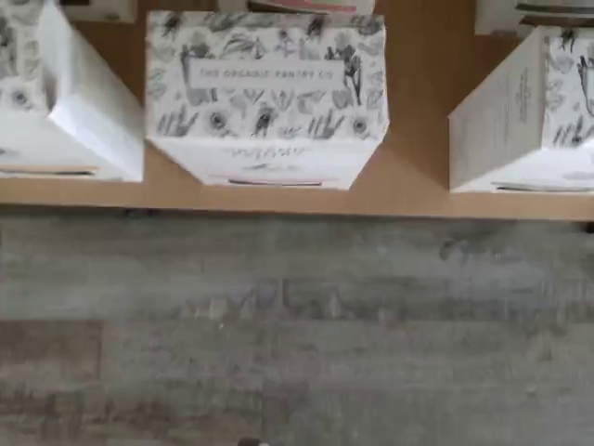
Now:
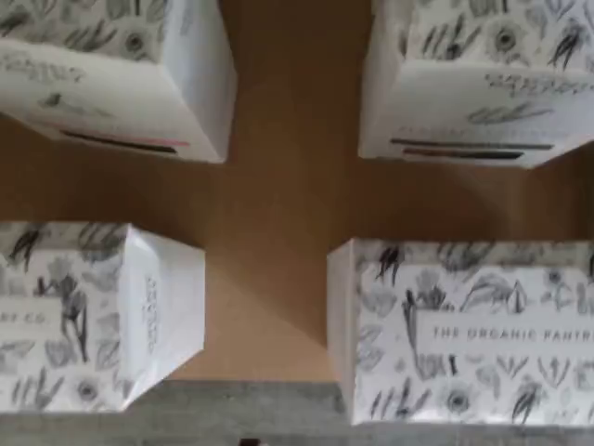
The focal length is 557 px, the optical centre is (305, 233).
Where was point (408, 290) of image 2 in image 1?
[581, 57]
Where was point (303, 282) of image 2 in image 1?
[428, 136]
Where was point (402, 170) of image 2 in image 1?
[510, 44]
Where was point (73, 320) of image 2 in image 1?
[352, 76]
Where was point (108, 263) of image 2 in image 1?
[372, 38]
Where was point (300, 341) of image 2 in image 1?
[426, 184]
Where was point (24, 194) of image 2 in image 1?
hidden
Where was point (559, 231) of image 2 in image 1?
out of view
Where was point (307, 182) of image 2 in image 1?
[431, 54]
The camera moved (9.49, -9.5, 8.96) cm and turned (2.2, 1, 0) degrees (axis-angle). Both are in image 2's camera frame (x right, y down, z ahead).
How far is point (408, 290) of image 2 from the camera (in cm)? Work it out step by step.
Same point in image 1: (581, 57)
Lens distortion: small
With the camera's turn undone = (581, 57) rotated by (-2.2, -1, 0) degrees = (566, 82)
Disparity in y = 82 - 290 = -208 px
Pixels from centre = 82 - 233 = -151 px
Depth = (focal length * move down - pixels from centre * move ahead) / disparity = (557 * (-9.5) - (-151) * 8.96) / (-208) = (-5291.5 - (-1352.96)) / (-208) = -3938.54 / (-208) = 18.9 cm
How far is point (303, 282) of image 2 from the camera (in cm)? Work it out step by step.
Same point in image 1: (428, 136)
Lens distortion: small
With the camera's turn undone = (428, 136) rotated by (-2.2, -1, 0) degrees = (417, 158)
Disparity in y = 158 - 282 = -124 px
Pixels from centre = 158 - 233 = -75 px
Depth = (focal length * move down - pixels from centre * move ahead) / disparity = (557 * (-9.5) - (-75) * 8.96) / (-124) = (-5291.5 - (-672)) / (-124) = -4619.5 / (-124) = 37.3 cm
